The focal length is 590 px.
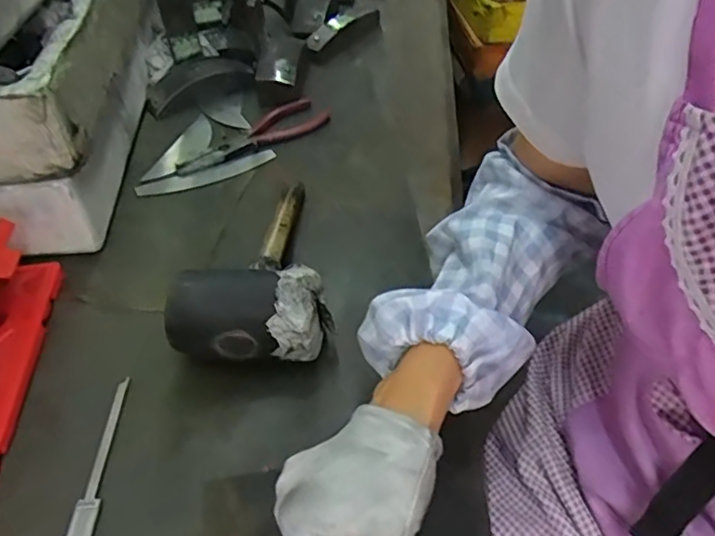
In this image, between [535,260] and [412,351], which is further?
[535,260]

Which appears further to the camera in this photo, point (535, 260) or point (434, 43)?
point (434, 43)

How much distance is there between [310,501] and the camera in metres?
0.28

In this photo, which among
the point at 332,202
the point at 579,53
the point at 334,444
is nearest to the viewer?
the point at 579,53

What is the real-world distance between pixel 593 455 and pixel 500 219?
19.6cm

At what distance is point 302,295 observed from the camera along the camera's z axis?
442mm

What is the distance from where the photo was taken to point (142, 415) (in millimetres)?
447

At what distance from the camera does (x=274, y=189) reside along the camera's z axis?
65.4 cm

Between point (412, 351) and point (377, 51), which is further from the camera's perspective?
point (377, 51)

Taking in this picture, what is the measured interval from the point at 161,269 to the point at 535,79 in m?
0.37

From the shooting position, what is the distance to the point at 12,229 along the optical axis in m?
0.51

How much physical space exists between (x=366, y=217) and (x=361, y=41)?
0.40m

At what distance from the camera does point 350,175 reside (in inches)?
26.49

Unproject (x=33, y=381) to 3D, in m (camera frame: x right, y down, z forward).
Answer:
(-0.255, 0.089, 0.463)

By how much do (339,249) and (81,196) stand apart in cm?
24.3

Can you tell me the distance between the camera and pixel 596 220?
412 mm

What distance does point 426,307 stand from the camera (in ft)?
1.11

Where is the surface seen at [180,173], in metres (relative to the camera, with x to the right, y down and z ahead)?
(-0.199, -0.106, 0.662)

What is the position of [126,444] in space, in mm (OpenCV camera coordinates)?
(-169, 129, 431)

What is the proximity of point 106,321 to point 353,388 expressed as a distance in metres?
0.23

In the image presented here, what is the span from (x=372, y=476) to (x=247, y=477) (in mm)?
161

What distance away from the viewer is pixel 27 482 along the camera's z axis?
41.2 cm

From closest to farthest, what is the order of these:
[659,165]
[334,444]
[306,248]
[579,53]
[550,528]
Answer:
[659,165], [579,53], [334,444], [550,528], [306,248]
